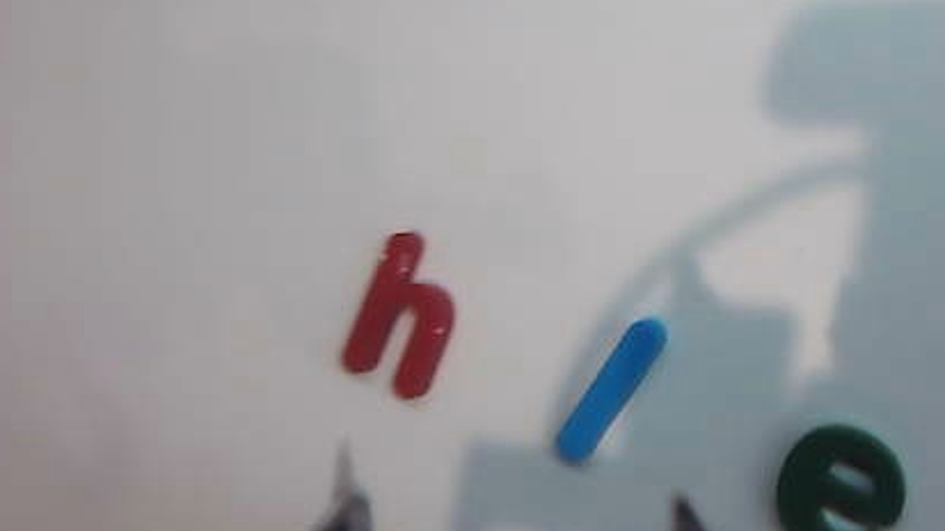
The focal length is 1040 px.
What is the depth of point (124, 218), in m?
0.253
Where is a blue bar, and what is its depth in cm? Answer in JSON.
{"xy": [646, 337], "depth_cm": 20.5}
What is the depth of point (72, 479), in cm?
24.4
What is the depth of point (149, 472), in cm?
23.8
